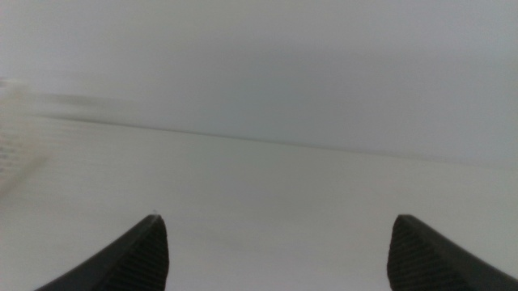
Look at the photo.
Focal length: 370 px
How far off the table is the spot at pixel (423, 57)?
Approximately 6.5 inches
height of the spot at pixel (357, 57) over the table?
Approximately 6.3 inches
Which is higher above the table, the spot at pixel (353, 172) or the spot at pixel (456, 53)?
The spot at pixel (456, 53)
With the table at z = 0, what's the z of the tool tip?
Approximately 11.1 inches
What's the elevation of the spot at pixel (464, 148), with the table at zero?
Approximately 0.7 inches
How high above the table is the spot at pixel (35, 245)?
Approximately 0.0 inches
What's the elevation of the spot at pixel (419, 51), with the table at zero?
Approximately 6.8 inches
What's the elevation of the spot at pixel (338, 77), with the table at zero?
Approximately 4.9 inches
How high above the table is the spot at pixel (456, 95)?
Approximately 4.3 inches
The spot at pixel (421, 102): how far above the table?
Approximately 3.7 inches
